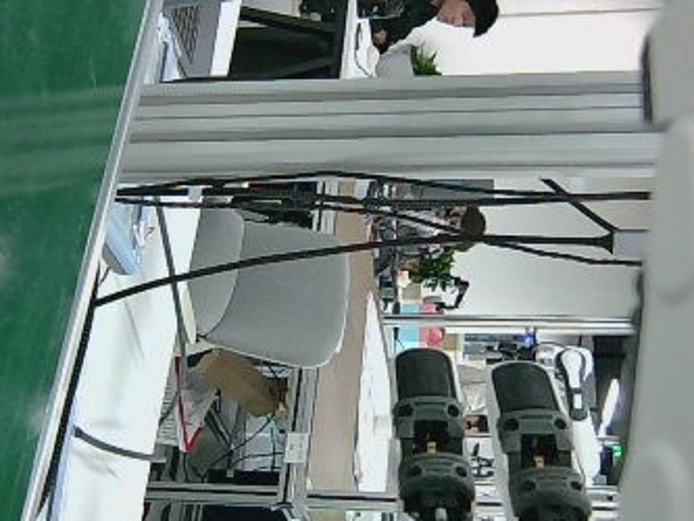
- Quick one: depth of point [199, 36] (centimetres)? Round it. Return JSON.
- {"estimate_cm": 147}
- Less than 10 cm between the lens and point [417, 409]? Return JSON.
- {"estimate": false}
- Distance of point [151, 359] from the lens (centimetres)? Round it. Return JSON.
- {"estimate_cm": 128}
- If you measured straight from point [417, 409] to point [117, 369] with a ruler, what would you get (centimetres)? Round it. Return JSON.
- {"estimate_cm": 88}
- Point [651, 434] is how far from the camera (centimetres)? Round it. Return JSON.
- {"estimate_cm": 10}
- I want to know how far point [117, 369] is from the camera. (in centimetres) Round it. Return JSON.
- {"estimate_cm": 115}
- Is point [117, 359] less than 210 cm from the camera? Return JSON.
- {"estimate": true}
- From where this photo was taken, how far away is point [140, 128] (centimetres)? Round it. Return JSON.
- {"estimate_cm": 61}
